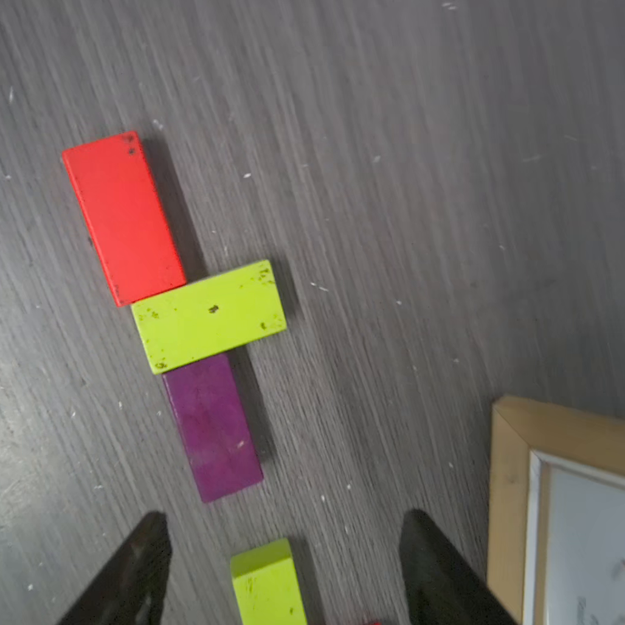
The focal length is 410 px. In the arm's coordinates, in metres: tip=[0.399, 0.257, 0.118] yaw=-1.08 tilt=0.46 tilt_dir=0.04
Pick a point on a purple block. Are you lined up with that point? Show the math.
Purple block: at (202, 386)
Going straight down, the gripper lands at: (249, 400)
Gap right in the picture ≈ -0.022 m
Gap up in the picture ≈ 0.010 m
Picture right, in the arm's axes = (cos(yaw), sin(yaw)) = (cos(-1.08), sin(-1.08)) = (0.471, -0.882)
Picture up, in the arm's axes = (-sin(yaw), cos(yaw)) = (0.882, 0.471)
Move = gap right × picture right + gap up × picture up = -0.022 × (0.471, -0.882) + 0.010 × (0.882, 0.471) = (-0.002, 0.024) m
Target = tip + move = (0.399, 0.257) + (-0.002, 0.024) = (0.397, 0.281) m
Distance to move = √((-0.002)² + 0.024²) = 0.024 m
Lined up (within 0.02 m)? 0.024 ≥ 0.02, so no
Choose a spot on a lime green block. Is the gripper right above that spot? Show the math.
Lime green block: at (218, 313)
Going straight down, the gripper lands at: (249, 400)
Gap right in the picture ≈ -0.015 m
Gap up in the picture ≈ 0.040 m
Picture right, in the arm's axes = (cos(yaw), sin(yaw)) = (cos(-1.08), sin(-1.08)) = (0.471, -0.882)
Picture up, in the arm's axes = (-sin(yaw), cos(yaw)) = (0.882, 0.471)
Move = gap right × picture right + gap up × picture up = -0.015 × (0.471, -0.882) + 0.040 × (0.882, 0.471) = (0.028, 0.032) m
Target = tip + move = (0.399, 0.257) + (0.028, 0.032) = (0.427, 0.289) m
Distance to move = √(0.028² + 0.032²) = 0.043 m
Lined up (within 0.02 m)? 0.043 ≥ 0.02, so no
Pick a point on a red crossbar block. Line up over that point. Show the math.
Red crossbar block: at (109, 171)
Going straight down, the gripper lands at: (249, 400)
Gap right in the picture ≈ -0.057 m
Gap up in the picture ≈ 0.093 m
Picture right, in the arm's axes = (cos(yaw), sin(yaw)) = (cos(-1.08), sin(-1.08)) = (0.471, -0.882)
Picture up, in the arm's axes = (-sin(yaw), cos(yaw)) = (0.882, 0.471)
Move = gap right × picture right + gap up × picture up = -0.057 × (0.471, -0.882) + 0.093 × (0.882, 0.471) = (0.055, 0.094) m
Target = tip + move = (0.399, 0.257) + (0.055, 0.094) = (0.454, 0.351) m
Distance to move = √(0.055² + 0.094²) = 0.109 m
Lined up before moving (within 0.02 m)? 0.109 ≥ 0.02, so no
